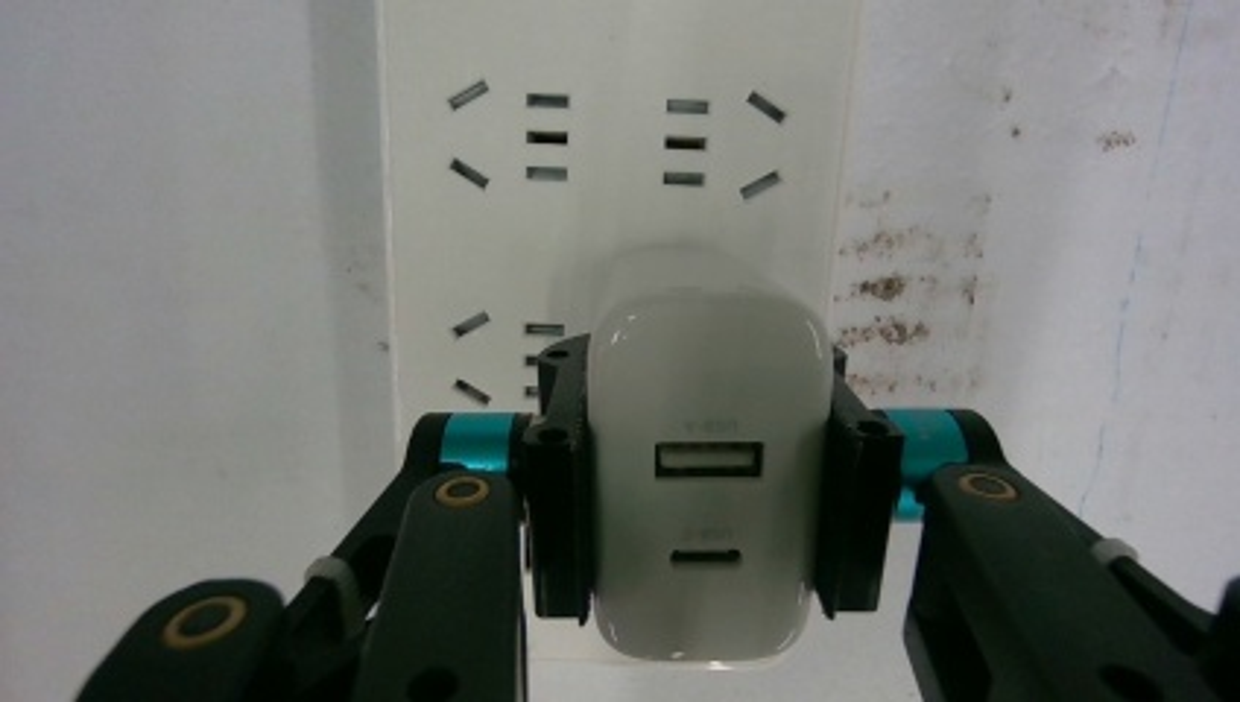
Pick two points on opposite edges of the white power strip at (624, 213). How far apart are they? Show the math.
Actual span ≈ 8.3 cm
Endpoints: (390, 213), (834, 213)
Apparent span = 834 − 390 = 444 px
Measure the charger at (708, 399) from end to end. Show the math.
Actual span ≈ 6.8 cm
Endpoints: (694, 659), (716, 253)
Apparent span = √((716 − 694)² + (659 − 253)²) = 407 px
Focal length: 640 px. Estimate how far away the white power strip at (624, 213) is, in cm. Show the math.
Depth = focal length × actual span / apparent span = 640 × 8.3 / 444 = 12.0 cm
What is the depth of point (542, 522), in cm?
7.9
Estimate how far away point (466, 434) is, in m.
0.085
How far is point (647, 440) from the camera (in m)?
0.082
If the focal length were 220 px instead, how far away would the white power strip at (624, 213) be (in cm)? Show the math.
Depth = focal length × actual span / apparent span = 220 × 8.3 / 444 = 4.1 cm
